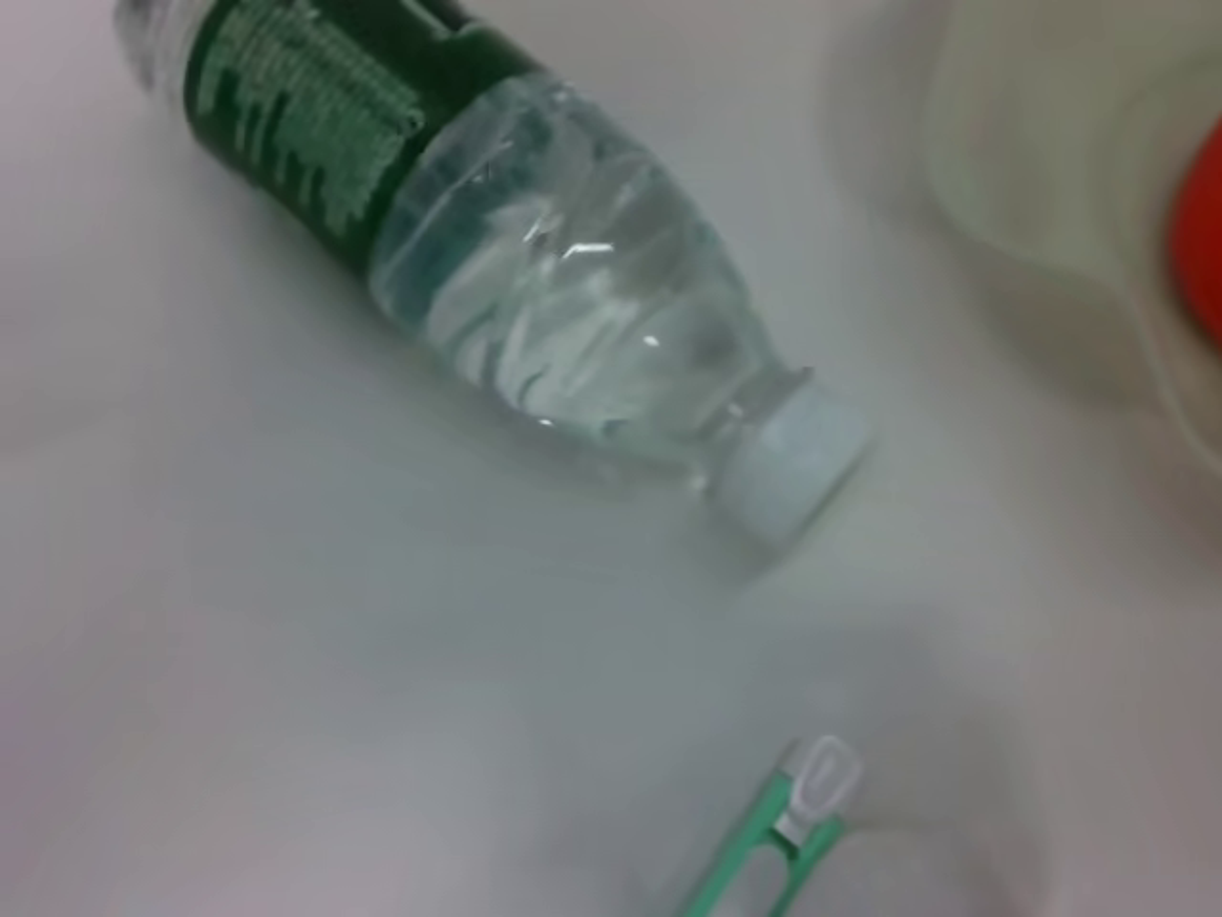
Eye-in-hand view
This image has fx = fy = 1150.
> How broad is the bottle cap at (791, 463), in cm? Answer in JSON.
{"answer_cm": 1.9}
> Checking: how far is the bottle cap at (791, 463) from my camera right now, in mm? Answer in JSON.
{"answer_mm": 211}
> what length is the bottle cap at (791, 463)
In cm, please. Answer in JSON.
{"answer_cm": 3.0}
